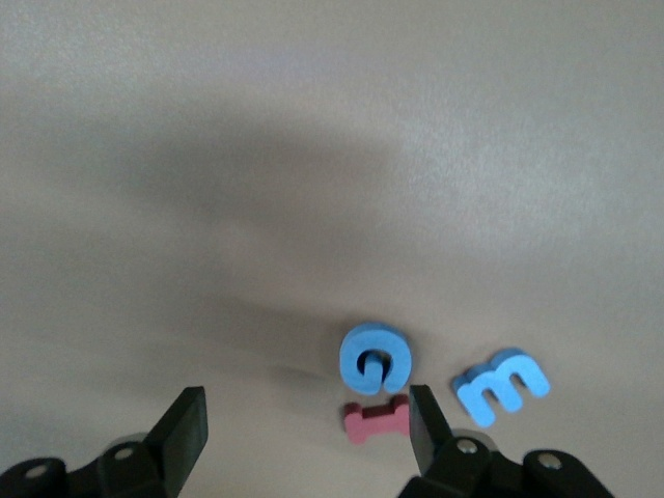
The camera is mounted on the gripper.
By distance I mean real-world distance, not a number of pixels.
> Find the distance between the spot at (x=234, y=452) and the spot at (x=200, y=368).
about 0.047 m
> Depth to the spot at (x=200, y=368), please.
about 0.188 m
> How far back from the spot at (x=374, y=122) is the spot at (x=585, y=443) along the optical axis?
about 0.027 m
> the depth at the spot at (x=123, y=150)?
about 0.169 m
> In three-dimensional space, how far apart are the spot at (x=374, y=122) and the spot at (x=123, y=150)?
about 0.106 m
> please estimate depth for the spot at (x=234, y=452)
about 0.197 m
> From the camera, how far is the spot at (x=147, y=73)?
about 0.162 m
